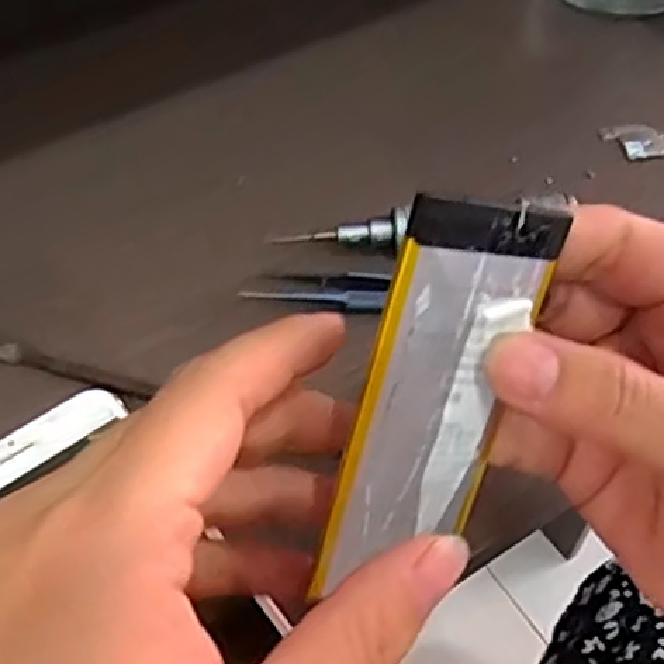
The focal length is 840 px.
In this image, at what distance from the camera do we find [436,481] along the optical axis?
0.191 m

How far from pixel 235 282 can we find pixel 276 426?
0.406 ft

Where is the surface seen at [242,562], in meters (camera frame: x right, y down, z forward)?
(-0.020, 0.052, 0.193)

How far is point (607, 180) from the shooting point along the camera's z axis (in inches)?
13.00

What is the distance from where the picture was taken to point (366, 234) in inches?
11.81

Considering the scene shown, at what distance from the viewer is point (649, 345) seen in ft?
0.640

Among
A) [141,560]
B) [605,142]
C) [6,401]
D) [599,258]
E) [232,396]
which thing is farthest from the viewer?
[605,142]

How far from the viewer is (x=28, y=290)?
0.302m

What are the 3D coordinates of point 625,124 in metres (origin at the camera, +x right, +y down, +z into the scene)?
(0.122, -0.086, 0.346)

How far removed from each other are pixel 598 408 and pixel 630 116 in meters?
0.228

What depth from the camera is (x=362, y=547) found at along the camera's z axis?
0.190 metres

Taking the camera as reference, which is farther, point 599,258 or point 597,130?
point 597,130

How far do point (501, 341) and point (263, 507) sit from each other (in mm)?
66

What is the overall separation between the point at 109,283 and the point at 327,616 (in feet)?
0.613

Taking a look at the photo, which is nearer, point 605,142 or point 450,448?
point 450,448

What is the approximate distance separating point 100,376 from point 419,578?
0.155m

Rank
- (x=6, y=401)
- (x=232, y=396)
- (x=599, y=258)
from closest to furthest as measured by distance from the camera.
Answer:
(x=232, y=396) < (x=599, y=258) < (x=6, y=401)

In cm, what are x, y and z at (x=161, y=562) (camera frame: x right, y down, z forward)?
(-2.7, 3.6, 13.2)

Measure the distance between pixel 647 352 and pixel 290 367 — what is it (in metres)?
0.087

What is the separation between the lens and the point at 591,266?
18.7cm

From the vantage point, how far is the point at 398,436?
0.181 metres

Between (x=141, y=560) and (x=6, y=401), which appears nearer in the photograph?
(x=141, y=560)

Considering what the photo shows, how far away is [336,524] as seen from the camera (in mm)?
186
